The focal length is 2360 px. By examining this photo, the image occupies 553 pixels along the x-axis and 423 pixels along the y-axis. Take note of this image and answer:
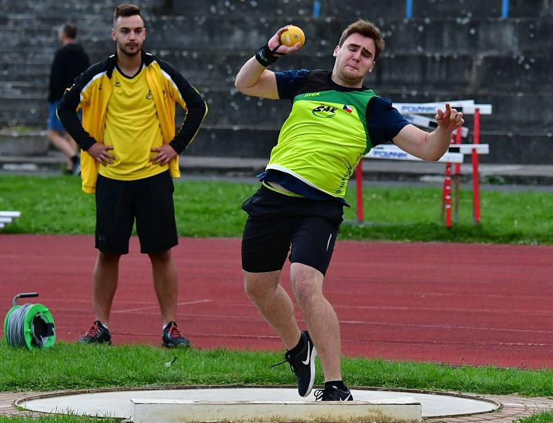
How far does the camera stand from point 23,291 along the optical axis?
22.2 metres

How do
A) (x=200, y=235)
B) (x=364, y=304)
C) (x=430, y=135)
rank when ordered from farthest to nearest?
(x=200, y=235) > (x=364, y=304) > (x=430, y=135)

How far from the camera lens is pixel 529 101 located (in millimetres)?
45875

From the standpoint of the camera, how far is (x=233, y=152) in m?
47.2

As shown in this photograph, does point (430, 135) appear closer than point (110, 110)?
Yes

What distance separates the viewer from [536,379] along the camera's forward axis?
47.2ft

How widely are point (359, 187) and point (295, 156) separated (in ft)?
58.0

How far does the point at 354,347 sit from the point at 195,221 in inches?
577

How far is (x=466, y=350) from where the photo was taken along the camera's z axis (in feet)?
55.5

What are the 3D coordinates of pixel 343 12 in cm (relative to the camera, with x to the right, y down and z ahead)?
(153, -455, 5403)

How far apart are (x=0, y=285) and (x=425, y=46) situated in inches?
1107

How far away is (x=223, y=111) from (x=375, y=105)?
36.0 m

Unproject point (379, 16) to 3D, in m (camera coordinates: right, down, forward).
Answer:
(2.34, -4.40, 53.37)

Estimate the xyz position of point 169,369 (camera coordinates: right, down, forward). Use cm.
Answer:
(-67, 99, 1485)

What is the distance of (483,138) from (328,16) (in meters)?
10.6

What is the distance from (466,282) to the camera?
23.1m

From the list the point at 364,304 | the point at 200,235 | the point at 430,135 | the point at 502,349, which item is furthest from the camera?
the point at 200,235

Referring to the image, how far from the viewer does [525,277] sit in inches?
934

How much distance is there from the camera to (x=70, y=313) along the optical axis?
65.4 ft

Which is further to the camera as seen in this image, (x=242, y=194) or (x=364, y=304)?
(x=242, y=194)

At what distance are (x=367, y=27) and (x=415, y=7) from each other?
133 ft

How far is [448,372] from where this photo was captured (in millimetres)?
14719

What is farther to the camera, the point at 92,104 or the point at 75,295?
the point at 75,295
